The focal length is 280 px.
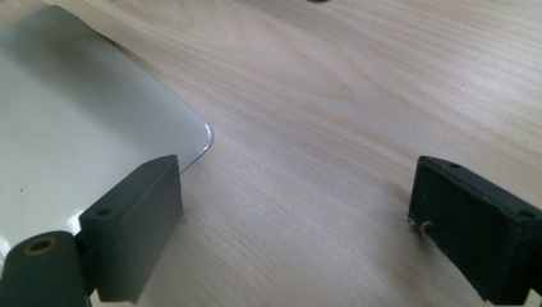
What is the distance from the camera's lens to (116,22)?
0.498ft

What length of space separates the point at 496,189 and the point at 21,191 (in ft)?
0.49

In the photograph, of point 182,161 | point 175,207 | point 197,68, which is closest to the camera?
point 175,207

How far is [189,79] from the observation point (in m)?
0.13

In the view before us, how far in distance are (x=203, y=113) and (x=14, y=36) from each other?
0.11 meters

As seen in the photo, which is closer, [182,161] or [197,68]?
[182,161]

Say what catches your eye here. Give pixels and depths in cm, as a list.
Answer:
- grey panel (82, 128): 11.6 cm

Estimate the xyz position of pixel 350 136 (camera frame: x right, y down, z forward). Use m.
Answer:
(0.034, -0.007, 0.117)

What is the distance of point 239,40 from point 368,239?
11.3 centimetres

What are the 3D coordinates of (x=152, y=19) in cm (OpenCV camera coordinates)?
(-6.5, -7.4, 15.2)

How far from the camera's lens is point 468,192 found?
0.07m

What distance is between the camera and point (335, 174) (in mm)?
109

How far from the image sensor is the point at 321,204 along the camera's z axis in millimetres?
103

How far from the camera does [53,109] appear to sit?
11.3cm

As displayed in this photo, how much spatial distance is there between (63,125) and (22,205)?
0.04 meters

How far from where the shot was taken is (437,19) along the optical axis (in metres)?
0.15

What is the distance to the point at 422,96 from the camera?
127 millimetres

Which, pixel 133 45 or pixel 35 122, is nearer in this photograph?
pixel 35 122
